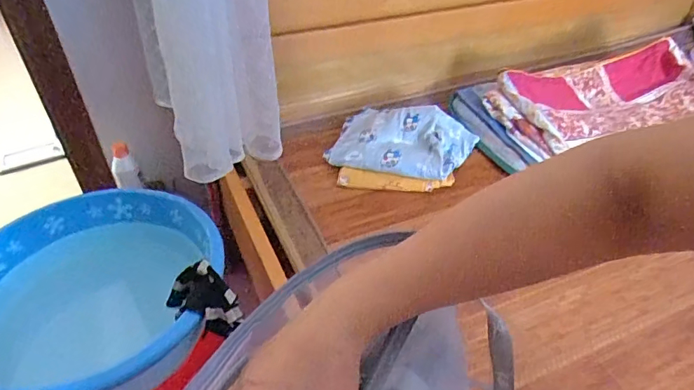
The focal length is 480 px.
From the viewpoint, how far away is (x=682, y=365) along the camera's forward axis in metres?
0.635

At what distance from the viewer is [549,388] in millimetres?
600

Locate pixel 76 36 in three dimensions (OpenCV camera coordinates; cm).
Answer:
(-54.1, -31.8, 95.8)

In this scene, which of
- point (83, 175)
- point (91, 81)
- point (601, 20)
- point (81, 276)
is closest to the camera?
point (81, 276)

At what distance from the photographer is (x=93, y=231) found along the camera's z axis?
0.822 metres

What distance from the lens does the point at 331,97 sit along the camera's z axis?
1144 mm

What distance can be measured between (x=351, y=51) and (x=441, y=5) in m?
0.220

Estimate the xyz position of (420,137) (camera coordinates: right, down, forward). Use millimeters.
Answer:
(145, -114, 946)

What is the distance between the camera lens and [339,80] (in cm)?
112.2

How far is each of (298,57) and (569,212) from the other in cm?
82.7

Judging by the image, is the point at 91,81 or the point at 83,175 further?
the point at 83,175

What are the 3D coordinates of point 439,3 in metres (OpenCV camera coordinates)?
(0.201, -0.416, 1.043)

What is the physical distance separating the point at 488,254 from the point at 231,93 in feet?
1.656

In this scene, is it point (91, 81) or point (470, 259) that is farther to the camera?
point (91, 81)

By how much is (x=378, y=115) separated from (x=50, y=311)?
0.694m

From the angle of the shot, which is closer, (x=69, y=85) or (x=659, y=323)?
(x=659, y=323)

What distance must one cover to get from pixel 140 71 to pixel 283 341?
880 millimetres

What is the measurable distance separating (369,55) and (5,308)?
83.0 centimetres

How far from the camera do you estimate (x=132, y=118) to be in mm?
1099

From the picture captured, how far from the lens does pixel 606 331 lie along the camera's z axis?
2.184ft

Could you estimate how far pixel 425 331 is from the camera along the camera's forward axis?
1.176 ft

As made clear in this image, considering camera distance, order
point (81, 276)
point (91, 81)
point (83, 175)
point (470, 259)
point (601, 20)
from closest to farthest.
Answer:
1. point (470, 259)
2. point (81, 276)
3. point (91, 81)
4. point (83, 175)
5. point (601, 20)

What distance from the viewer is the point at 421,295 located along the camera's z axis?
30.5 cm
